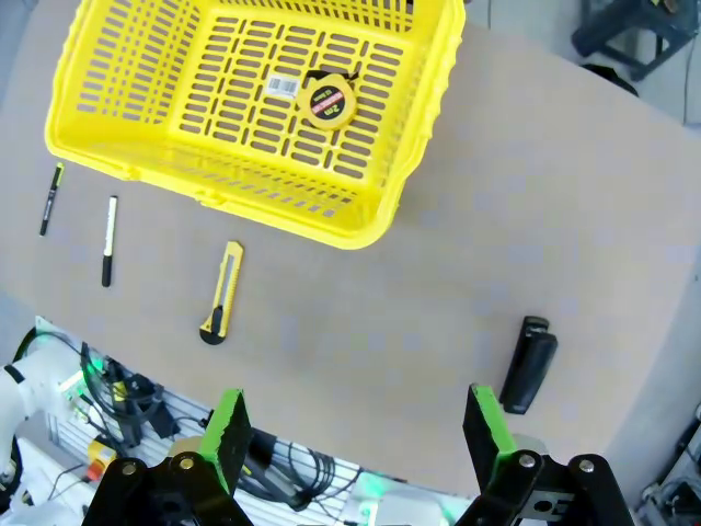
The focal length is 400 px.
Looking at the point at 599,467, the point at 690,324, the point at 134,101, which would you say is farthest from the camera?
the point at 690,324

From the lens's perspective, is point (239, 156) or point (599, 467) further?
point (239, 156)

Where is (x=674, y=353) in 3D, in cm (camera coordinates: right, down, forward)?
(140.2, 35.2, 129.2)

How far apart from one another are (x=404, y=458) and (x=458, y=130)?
43.2cm

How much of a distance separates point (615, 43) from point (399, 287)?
1440 millimetres

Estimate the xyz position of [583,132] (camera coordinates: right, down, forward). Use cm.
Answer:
(27.7, -16.8, 39.9)

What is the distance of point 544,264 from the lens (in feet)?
1.434

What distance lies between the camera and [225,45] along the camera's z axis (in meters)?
0.431

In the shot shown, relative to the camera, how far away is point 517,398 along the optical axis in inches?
16.90

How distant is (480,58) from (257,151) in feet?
0.940

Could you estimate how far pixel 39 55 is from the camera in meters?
0.473

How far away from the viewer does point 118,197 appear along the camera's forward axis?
49.7cm

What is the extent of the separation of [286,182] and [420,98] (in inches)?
6.93

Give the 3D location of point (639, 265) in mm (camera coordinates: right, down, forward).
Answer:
(370, -8, 418)

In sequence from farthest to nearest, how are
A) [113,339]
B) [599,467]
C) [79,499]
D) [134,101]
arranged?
1. [79,499]
2. [113,339]
3. [134,101]
4. [599,467]

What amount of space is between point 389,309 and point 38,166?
2.040ft

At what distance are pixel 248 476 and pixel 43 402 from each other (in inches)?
18.18

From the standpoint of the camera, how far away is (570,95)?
1.287 feet

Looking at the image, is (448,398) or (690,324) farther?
(690,324)

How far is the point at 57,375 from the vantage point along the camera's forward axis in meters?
0.665

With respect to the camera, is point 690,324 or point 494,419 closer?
point 494,419

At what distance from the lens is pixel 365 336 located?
0.484m

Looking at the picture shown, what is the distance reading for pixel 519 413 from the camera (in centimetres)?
44.1
